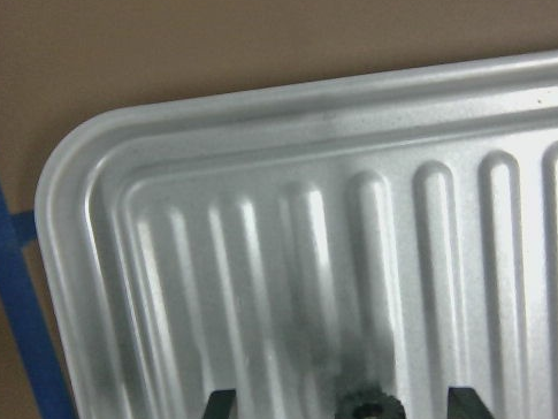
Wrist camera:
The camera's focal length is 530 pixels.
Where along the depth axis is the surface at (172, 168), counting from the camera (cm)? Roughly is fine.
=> 15 cm
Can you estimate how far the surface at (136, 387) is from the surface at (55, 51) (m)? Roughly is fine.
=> 0.10 m
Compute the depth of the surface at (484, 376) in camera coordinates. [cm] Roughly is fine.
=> 17 cm
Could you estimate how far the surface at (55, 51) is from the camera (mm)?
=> 148 mm
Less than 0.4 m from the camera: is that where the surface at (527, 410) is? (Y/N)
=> Y
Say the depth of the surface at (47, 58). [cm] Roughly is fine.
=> 15 cm
